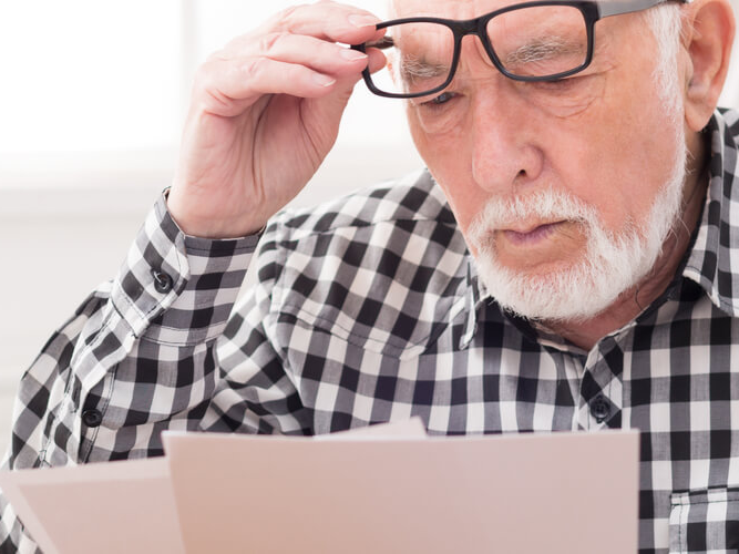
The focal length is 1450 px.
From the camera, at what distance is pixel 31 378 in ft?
4.26

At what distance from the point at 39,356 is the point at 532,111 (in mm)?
489

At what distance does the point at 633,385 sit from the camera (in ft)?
4.37

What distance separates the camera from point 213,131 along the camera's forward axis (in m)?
1.24

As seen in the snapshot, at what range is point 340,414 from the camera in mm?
1417

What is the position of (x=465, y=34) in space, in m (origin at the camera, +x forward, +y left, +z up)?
(1.17, -0.08, 0.19)

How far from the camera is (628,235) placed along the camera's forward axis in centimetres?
127

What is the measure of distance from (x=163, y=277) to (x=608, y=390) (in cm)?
42

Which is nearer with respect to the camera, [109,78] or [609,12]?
[609,12]

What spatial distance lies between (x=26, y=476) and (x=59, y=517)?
4 cm

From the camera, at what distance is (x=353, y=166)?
2.37 metres

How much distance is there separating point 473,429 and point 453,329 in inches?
4.0

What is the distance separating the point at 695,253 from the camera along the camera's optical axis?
1319 millimetres

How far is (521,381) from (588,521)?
580mm

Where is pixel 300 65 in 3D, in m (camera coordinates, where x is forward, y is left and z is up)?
(1.19, 0.06, 0.17)

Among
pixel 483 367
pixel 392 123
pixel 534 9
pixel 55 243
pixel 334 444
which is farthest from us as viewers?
pixel 392 123

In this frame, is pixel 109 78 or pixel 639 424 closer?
pixel 639 424

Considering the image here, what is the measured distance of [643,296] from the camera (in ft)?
4.61

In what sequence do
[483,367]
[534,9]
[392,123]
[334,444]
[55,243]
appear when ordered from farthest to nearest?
[392,123], [55,243], [483,367], [534,9], [334,444]

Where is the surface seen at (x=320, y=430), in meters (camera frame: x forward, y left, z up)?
(1.42, 0.05, -0.15)

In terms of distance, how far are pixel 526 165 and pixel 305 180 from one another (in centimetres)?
21

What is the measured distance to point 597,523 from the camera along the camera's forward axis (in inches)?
31.7

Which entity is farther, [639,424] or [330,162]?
[330,162]
